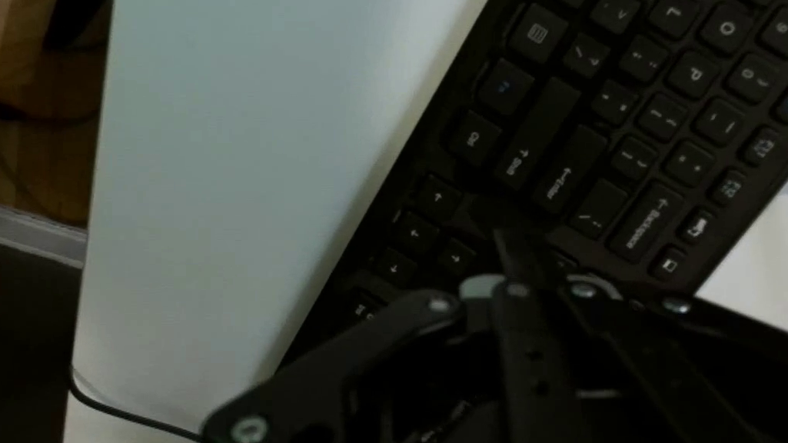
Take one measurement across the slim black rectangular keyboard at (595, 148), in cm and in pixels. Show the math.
Real size ≈ 13.5 cm
Opposite edges: (452, 65), (742, 233)
Size in the image = √((742 − 452)² + (233 − 65)²) = 335 px
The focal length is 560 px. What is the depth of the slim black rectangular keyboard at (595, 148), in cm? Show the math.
Depth = focal length × real size / size in the image = 560 × 13.5 / 335 = 22.6 cm
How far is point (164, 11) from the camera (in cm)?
25.0
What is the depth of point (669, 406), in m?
0.084
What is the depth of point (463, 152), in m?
0.235
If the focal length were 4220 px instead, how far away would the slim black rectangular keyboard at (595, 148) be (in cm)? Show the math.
Depth = focal length × real size / size in the image = 4220 × 13.5 / 335 = 170.1 cm
